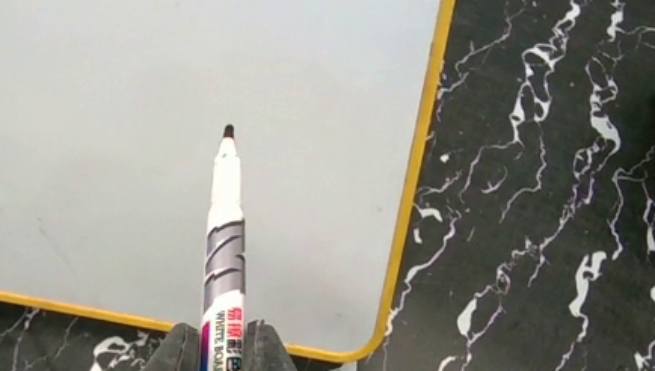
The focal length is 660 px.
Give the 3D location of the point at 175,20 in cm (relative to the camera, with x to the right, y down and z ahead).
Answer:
(-7.2, -7.7, 31.2)

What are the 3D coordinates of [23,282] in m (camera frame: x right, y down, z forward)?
(-0.183, 0.058, 0.372)

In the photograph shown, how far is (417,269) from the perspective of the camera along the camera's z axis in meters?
0.436

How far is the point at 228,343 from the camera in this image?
5.16 inches

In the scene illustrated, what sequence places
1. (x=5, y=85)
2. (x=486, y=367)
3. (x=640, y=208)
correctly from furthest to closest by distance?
(x=640, y=208) → (x=486, y=367) → (x=5, y=85)

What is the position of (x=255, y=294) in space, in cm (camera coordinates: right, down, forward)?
(-4.1, 6.1, 36.0)

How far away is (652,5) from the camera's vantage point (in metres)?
0.577

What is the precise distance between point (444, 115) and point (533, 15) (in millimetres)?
130

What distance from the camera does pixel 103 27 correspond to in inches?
12.46

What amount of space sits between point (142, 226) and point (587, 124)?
1.102 ft

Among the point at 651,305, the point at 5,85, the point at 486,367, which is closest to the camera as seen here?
the point at 5,85

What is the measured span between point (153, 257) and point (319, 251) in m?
0.094

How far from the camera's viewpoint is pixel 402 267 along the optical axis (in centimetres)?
43.6

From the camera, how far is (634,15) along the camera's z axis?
0.570 m

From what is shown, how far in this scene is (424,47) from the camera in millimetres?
309

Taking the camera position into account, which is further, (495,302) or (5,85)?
(495,302)

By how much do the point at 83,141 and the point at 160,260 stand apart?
0.077 meters

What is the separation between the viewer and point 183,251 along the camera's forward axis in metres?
0.355

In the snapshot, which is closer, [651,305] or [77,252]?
[77,252]

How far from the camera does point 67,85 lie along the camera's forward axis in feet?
1.075

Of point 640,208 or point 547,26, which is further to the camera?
point 547,26

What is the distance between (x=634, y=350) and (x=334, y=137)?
9.50 inches

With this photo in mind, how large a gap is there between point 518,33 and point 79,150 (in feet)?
1.204
